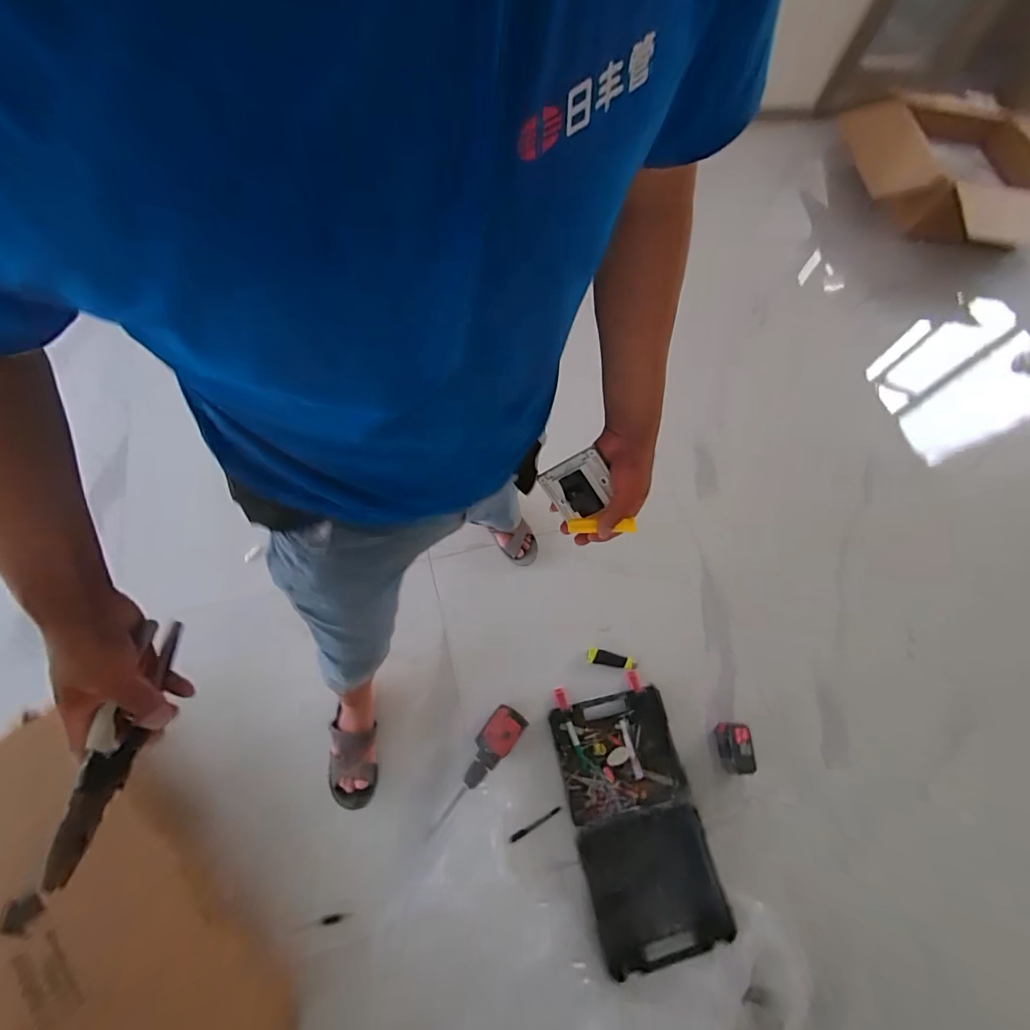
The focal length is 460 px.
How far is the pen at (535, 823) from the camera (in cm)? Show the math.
Opposite edges: (508, 841), (561, 808)
True span across the view ≈ 14.5 cm
Apparent span = sqrt((561 - 508)^2 + (841 - 808)^2) = 62 px
Depth = focal length * true span / apparent span = 460 * 14.5 / 62 = 107.6 cm
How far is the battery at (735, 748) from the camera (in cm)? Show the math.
Opposite edges: (729, 721), (740, 775)
True span across the view ≈ 13.7 cm
Apparent span = sqrt((740 - 729)^2 + (775 - 721)^2) = 55 px
Depth = focal length * true span / apparent span = 460 * 13.7 / 55 = 114.6 cm
